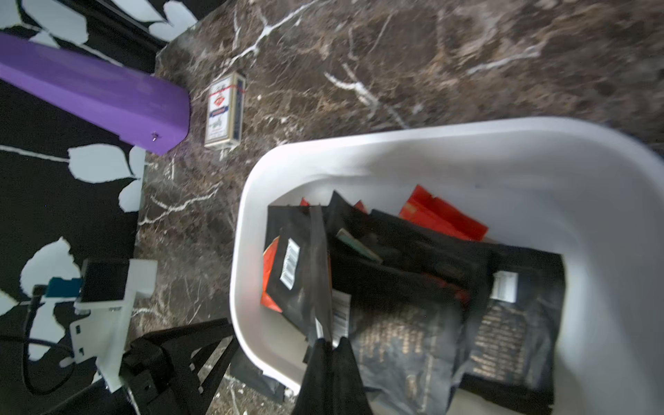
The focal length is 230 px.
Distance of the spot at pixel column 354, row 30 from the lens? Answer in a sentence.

The distance between the lens and the spot at pixel column 354, row 30 is 24cm.

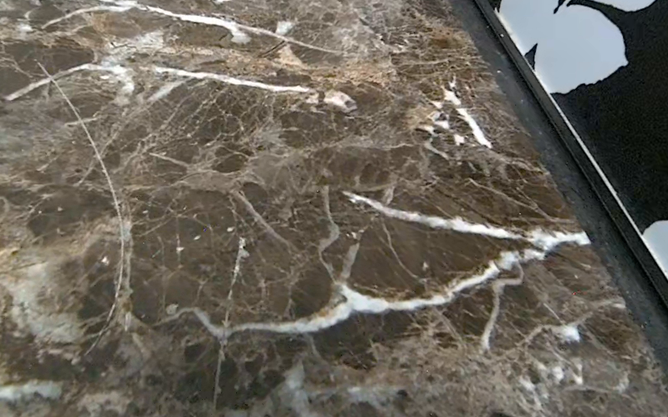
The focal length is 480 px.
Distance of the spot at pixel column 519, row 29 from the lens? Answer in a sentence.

The distance between the lens and the spot at pixel column 519, row 29 is 42cm.

